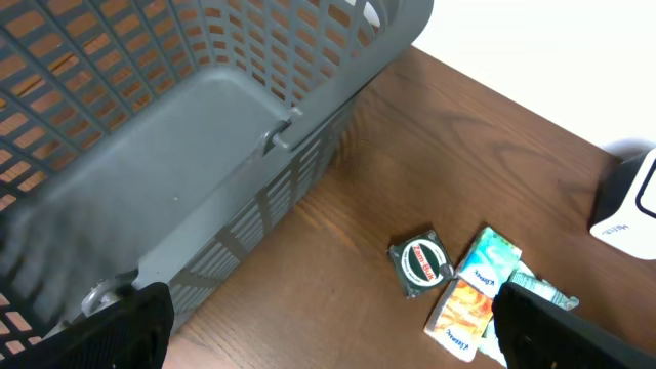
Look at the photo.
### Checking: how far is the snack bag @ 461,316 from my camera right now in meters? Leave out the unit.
0.375

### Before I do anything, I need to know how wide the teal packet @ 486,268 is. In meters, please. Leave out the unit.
0.052

